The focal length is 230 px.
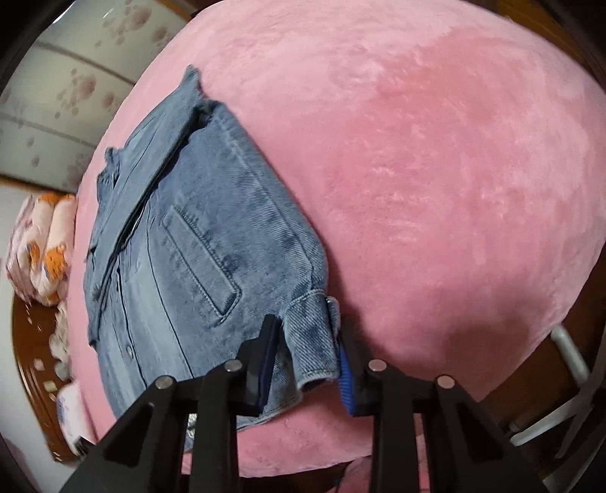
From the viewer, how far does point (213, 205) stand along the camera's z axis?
169mm

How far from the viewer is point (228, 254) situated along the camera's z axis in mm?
154

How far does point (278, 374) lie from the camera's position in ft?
0.400

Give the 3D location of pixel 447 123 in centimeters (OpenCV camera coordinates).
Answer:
(8.4, -8.0, 10.0)

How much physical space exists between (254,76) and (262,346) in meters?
0.240

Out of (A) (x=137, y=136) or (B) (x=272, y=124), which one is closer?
(B) (x=272, y=124)

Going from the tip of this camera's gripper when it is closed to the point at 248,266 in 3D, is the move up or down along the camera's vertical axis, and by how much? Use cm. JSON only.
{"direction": "up", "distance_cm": 3.3}

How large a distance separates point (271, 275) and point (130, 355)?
258mm

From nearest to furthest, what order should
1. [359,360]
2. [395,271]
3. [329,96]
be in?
[359,360] → [395,271] → [329,96]

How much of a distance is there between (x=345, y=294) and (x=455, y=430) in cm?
8.7

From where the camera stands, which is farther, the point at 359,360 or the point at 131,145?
the point at 131,145

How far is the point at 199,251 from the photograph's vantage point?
16.9 cm

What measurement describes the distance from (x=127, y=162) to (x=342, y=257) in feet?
1.504

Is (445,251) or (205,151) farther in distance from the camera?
(205,151)

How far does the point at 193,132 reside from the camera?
20.9 cm

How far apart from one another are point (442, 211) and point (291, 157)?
10.0cm

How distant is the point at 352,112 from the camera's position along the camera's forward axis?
12.8cm

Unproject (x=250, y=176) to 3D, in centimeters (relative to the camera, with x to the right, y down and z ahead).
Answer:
(-3.8, -5.9, 15.3)

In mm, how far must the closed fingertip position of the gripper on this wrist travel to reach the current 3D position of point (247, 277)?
47

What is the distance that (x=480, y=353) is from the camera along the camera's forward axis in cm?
8.5

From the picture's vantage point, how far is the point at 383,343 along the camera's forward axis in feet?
0.357

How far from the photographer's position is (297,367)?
0.314ft

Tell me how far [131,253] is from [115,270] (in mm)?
83

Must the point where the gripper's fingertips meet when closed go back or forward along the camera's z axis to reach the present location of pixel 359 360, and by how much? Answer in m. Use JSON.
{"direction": "back", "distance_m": 0.047}

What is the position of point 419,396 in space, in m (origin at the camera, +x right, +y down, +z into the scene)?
(0.038, 0.045, 0.061)

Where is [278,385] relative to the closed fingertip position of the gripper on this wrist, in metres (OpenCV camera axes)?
(-0.016, 0.035, -0.008)

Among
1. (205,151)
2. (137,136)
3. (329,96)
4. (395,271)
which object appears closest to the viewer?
(395,271)
